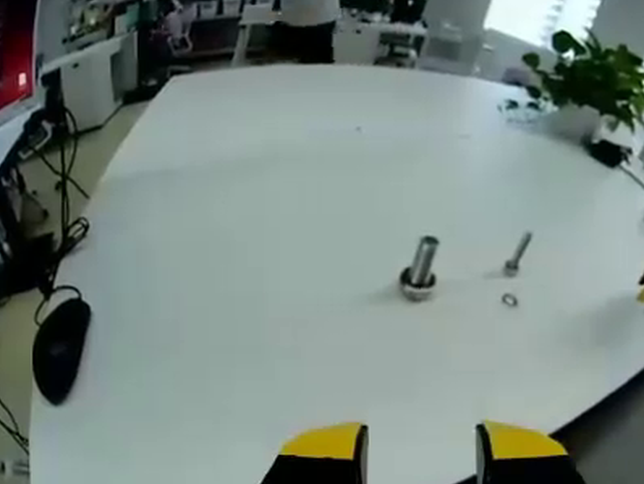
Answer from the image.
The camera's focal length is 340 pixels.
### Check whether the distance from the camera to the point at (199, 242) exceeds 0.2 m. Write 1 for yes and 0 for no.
1

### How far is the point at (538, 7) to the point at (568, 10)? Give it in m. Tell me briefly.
Around 0.54 m.

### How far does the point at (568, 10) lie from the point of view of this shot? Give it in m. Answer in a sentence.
Its depth is about 2.25 m.

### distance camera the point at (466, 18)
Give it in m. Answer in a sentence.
It's roughly 3.48 m from the lens.

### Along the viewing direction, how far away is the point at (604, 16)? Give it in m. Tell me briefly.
Approximately 1.73 m.

